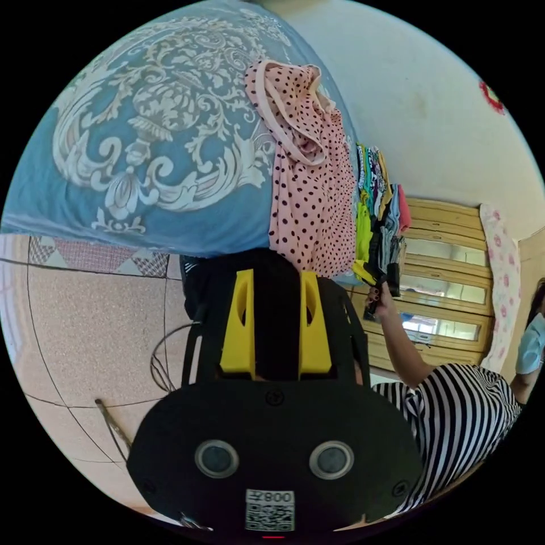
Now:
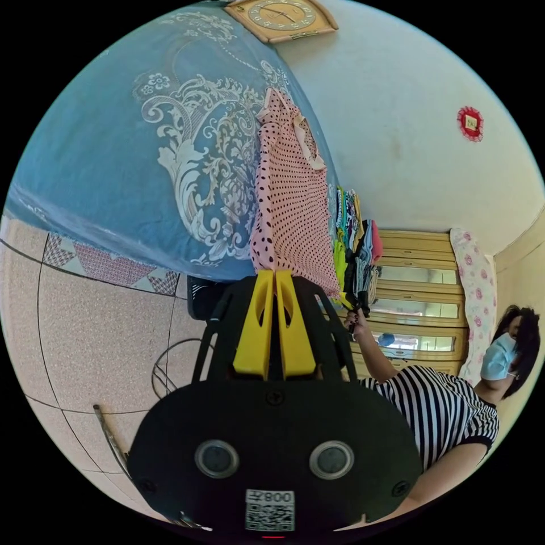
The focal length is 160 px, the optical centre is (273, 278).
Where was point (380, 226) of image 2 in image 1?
[406, 193]
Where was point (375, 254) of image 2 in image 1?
[403, 224]
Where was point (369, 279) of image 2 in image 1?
[396, 252]
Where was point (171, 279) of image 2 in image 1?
[160, 258]
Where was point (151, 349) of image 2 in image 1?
[146, 339]
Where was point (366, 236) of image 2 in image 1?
[392, 202]
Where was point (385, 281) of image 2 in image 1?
[411, 256]
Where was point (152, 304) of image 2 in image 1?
[140, 289]
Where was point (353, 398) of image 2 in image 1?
on the gripper
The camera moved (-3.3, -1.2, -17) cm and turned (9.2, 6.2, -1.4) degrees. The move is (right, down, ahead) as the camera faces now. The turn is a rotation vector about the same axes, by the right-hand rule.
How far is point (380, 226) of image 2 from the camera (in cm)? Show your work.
In image 1: (406, 193)
Lens distortion: too large to triangulate
Depth ≈ 163.6 cm
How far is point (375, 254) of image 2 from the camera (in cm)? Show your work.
In image 1: (403, 224)
Lens distortion: too large to triangulate
Depth ≈ 130.9 cm
